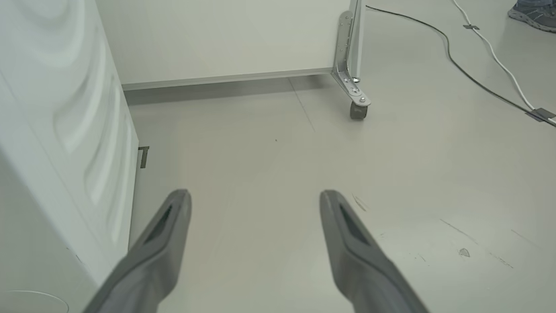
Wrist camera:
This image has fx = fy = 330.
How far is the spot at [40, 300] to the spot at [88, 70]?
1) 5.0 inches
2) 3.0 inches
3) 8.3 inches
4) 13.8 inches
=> 4
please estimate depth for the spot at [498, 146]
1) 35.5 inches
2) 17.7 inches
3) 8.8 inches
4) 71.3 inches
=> 1
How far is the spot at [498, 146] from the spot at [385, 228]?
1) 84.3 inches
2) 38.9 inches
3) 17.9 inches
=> 3
